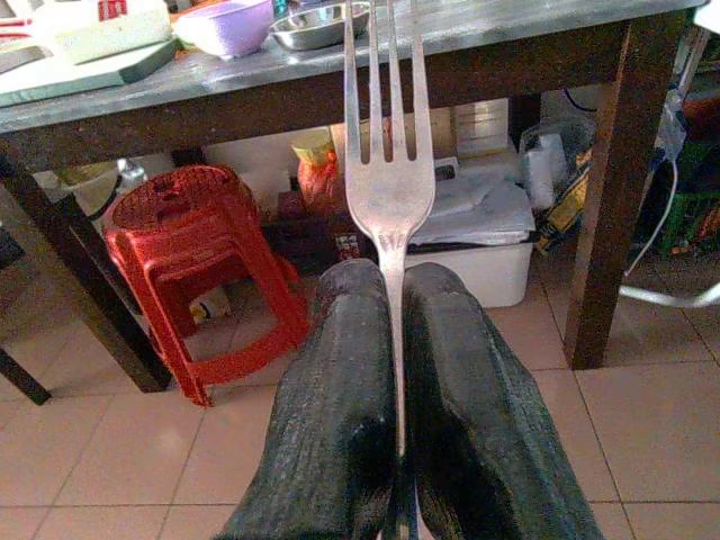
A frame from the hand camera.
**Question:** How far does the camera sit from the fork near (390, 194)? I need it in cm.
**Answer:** about 11.5 cm

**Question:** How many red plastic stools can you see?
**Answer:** Just one

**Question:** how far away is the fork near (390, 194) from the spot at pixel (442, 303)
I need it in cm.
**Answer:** about 4.6 cm

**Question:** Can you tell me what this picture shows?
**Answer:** Two dark gripper fingers hold a metal fork upright in front of a table with bowls on top, with a red plastic stool and assorted items underneath and a tiled floor below.

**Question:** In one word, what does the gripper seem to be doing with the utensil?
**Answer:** Holding

